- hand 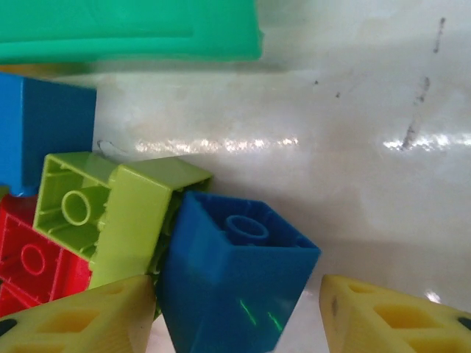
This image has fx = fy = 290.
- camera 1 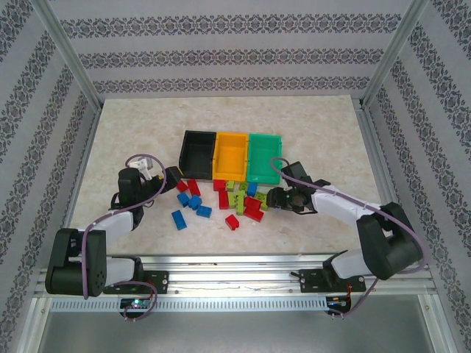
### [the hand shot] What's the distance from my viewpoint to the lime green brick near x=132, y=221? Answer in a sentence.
The distance from the camera to the lime green brick near x=132, y=221 comes out to 88 mm.

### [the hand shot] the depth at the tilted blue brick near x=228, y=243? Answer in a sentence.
The depth of the tilted blue brick near x=228, y=243 is 71 mm.

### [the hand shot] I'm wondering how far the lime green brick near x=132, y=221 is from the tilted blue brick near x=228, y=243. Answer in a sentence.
The distance separating the tilted blue brick near x=228, y=243 and the lime green brick near x=132, y=221 is roughly 34 mm.

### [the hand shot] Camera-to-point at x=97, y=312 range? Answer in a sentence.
Seen from the camera, the point at x=97, y=312 lies at a depth of 68 mm.

